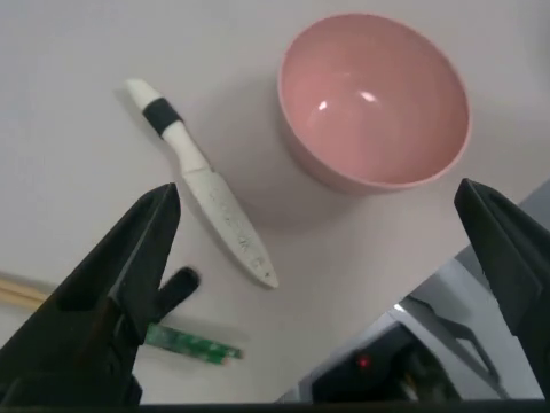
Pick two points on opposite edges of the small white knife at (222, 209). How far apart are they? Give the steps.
Physical size ≈ 20.0 cm
Opposite edges: (141, 80), (271, 287)
Apparent size = √((271 - 141)² + (287 - 80)²) = 244 px
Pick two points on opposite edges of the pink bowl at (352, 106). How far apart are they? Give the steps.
Physical size ≈ 13.8 cm
Opposite edges: (288, 121), (461, 81)
Apparent size = √((461 - 288)² + (121 - 81)²) = 178 px
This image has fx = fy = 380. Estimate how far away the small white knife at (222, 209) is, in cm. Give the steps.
Distance from the camera = focal length × physical size / apparent size = 380 × 20.0 / 244 = 31.1 cm
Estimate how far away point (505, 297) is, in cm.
9.8
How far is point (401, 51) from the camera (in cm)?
31.0
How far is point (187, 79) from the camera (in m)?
0.335
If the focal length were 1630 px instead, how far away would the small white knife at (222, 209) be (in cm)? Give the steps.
Distance from the camera = focal length × physical size / apparent size = 1630 × 20.0 / 244 = 133.6 cm
